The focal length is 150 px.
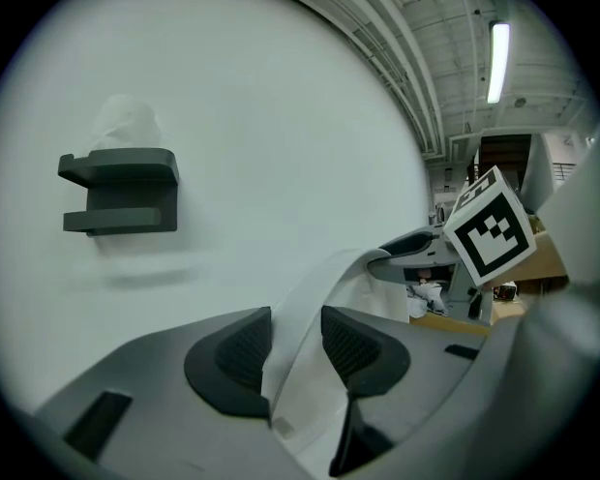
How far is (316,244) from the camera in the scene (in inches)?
16.23

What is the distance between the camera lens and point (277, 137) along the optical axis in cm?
30.9

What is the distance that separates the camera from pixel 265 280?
12.51 inches

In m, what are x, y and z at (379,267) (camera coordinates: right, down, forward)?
(0.102, 0.035, 0.173)

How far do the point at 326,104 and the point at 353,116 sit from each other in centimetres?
19.8

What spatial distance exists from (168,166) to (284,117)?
32.0cm

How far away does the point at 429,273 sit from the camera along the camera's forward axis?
0.411 feet

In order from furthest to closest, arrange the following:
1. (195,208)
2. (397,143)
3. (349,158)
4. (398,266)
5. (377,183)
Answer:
(397,143) → (377,183) → (349,158) → (195,208) → (398,266)

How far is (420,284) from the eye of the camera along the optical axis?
135 mm

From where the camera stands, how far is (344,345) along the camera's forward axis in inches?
2.77

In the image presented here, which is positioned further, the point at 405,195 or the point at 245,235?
the point at 405,195

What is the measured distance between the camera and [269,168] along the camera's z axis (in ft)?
0.999

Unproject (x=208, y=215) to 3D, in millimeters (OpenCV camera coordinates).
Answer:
(-166, -45, 236)

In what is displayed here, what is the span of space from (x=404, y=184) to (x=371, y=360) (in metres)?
1.362

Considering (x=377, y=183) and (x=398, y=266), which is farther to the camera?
(x=377, y=183)

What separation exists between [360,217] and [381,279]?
43.0cm

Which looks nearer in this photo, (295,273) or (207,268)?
(207,268)

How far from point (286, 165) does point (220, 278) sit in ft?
0.970

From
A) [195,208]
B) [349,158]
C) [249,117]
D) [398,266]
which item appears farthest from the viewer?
[349,158]

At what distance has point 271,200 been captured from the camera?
314 mm

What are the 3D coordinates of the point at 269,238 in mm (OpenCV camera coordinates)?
(-67, -3, 318)

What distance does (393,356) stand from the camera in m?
0.042

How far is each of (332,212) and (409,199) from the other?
118.8 centimetres
